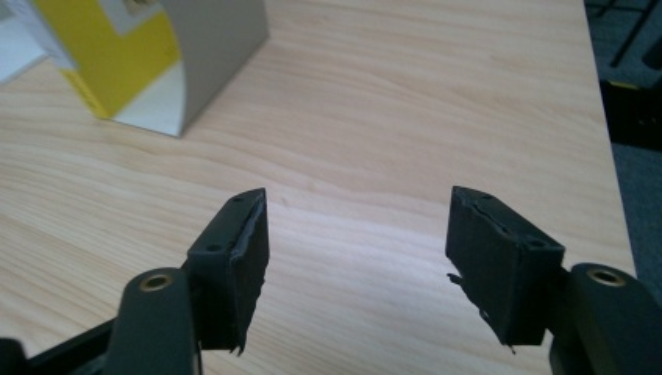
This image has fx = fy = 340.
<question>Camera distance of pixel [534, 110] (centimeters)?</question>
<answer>24.1</answer>
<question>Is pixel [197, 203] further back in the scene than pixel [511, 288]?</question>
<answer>Yes</answer>
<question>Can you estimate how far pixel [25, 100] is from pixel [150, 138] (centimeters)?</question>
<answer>11.8</answer>
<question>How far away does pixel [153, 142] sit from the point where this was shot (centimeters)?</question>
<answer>22.7</answer>
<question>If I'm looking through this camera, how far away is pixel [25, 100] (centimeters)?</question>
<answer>25.7</answer>
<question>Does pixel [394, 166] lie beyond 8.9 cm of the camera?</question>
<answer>Yes</answer>
